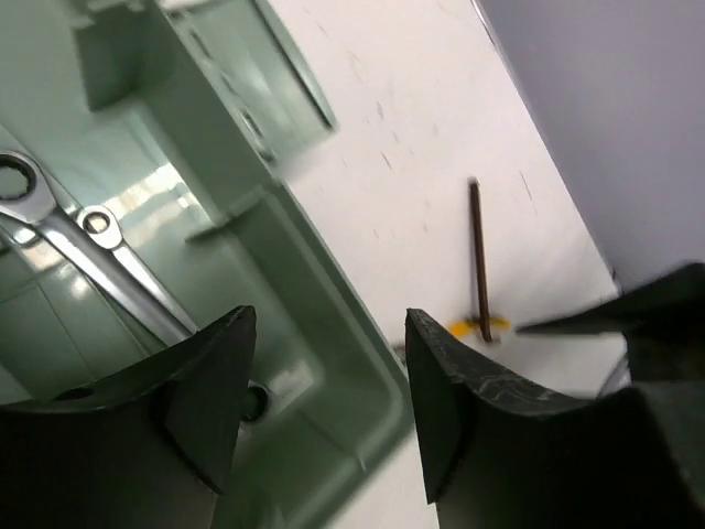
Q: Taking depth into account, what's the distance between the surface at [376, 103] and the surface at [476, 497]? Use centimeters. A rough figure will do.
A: about 35 cm
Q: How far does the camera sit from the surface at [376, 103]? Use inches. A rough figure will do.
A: about 15 in
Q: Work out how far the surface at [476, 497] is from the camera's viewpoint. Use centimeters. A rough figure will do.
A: about 7 cm
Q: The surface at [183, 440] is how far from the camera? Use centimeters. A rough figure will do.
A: about 9 cm
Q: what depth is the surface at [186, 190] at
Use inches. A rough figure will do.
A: about 12 in
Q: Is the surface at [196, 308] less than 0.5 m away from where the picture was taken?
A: yes
